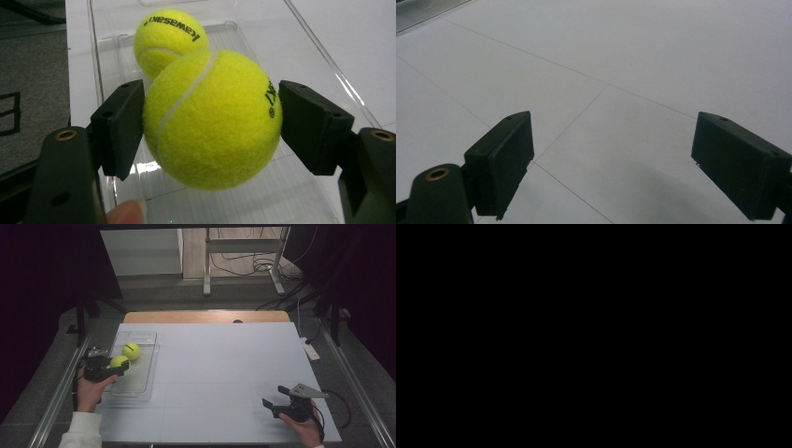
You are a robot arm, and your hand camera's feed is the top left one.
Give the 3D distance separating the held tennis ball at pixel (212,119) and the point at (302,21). 10.4 in
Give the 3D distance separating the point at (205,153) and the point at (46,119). 39.5 in
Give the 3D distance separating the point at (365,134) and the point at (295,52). 7.8 in
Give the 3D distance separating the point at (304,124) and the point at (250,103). 1.0 in
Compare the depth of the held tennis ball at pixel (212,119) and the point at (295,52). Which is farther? the point at (295,52)
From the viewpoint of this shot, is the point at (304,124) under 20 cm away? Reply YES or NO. YES
